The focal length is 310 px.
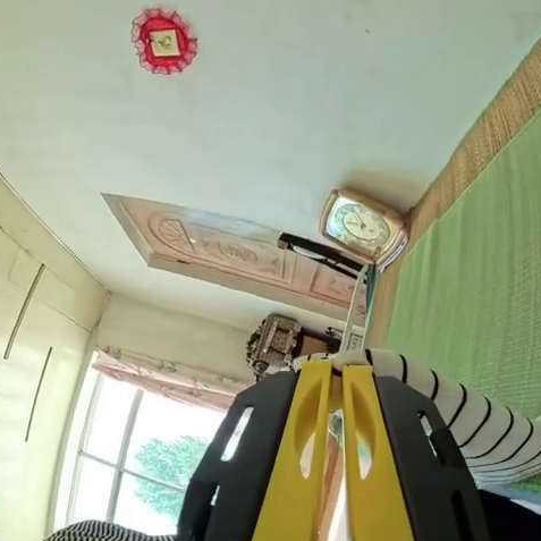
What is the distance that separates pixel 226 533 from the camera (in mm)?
51

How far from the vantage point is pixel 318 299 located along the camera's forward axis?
2572 millimetres

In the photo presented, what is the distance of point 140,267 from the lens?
2.833m

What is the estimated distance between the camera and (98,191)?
6.218ft

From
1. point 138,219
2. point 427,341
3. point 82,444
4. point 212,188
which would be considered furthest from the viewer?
point 82,444

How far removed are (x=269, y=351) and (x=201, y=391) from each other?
1070mm

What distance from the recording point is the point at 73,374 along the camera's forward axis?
319.6cm

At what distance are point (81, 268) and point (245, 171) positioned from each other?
2.507 meters

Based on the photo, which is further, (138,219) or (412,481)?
(138,219)

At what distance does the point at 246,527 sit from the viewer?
5.2 cm

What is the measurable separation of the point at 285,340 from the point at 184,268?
105.8cm

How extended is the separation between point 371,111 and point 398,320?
28.38 inches

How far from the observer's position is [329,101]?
40.19 inches

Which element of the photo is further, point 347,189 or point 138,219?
point 138,219

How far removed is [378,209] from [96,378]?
143.50 inches

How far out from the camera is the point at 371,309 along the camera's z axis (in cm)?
146.6

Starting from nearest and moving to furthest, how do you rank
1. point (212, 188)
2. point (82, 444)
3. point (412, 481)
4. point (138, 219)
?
point (412, 481) < point (212, 188) < point (138, 219) < point (82, 444)

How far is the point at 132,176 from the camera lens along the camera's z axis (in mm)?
1696

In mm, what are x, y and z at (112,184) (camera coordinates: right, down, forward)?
(-916, -542, 1793)

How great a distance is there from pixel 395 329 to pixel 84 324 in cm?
341.4

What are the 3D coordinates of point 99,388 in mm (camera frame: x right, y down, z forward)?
(-2117, 1245, 3397)

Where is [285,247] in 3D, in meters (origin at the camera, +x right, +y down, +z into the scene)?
(0.082, -0.133, 1.875)

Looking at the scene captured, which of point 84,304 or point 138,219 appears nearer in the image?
point 138,219
